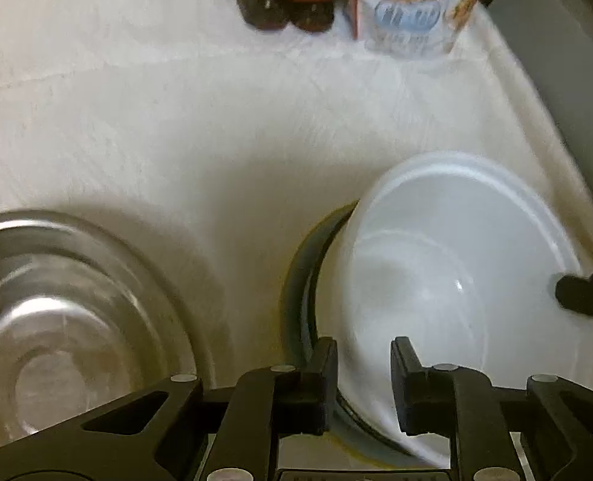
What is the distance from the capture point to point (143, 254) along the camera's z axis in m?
0.278

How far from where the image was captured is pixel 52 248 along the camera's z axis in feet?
0.709

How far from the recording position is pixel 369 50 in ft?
1.330

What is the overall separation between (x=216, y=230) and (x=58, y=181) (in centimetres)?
11.8

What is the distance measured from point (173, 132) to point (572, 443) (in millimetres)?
312

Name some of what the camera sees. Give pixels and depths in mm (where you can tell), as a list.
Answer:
- steel bowl [35, 341]: 226 mm
- white bowl [452, 275]
- dark plate [301, 286]

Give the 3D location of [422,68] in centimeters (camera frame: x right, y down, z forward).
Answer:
(12.0, -17.1, 41.2)

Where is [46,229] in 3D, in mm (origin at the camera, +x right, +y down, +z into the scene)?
(-131, -6, 210)

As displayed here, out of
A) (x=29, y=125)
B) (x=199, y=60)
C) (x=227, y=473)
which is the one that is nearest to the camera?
(x=227, y=473)

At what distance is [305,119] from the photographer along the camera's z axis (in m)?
0.352

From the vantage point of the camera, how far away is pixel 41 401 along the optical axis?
217mm

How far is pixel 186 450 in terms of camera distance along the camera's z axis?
0.080m

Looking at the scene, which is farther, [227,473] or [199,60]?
[199,60]

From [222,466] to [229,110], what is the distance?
30.5 centimetres

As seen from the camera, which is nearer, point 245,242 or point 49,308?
point 49,308

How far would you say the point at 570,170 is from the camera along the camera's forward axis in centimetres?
36.2

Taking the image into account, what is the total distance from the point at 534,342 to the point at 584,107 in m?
0.297

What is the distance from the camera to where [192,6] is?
361 mm
